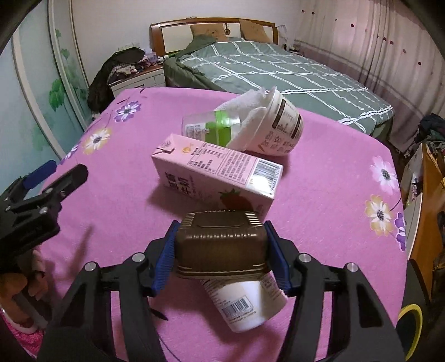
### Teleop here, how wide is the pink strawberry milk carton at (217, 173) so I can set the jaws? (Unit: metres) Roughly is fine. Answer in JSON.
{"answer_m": 0.06}

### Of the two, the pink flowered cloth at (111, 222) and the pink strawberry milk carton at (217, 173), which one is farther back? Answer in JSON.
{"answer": "pink flowered cloth"}

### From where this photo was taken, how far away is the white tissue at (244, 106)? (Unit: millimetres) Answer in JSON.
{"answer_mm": 232}

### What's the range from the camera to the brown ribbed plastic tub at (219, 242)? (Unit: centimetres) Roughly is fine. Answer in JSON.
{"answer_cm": 10}

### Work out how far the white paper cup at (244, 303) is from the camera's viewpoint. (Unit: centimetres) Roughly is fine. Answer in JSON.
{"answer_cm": 8}

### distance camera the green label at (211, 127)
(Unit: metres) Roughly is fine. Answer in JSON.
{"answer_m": 0.19}

